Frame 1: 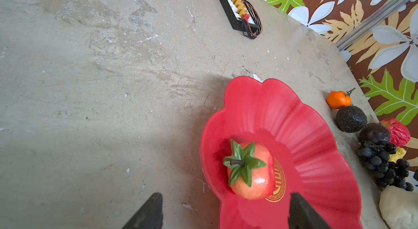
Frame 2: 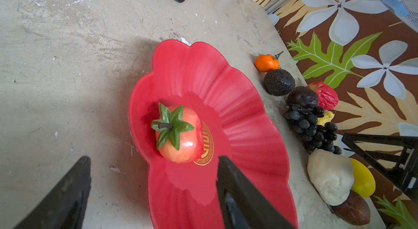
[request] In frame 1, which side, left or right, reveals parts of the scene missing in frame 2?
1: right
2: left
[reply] 2
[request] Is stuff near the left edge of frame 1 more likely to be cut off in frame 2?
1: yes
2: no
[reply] 1
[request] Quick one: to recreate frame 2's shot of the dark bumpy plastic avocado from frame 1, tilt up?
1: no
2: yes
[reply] 1
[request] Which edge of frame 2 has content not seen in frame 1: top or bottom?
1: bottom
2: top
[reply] 1
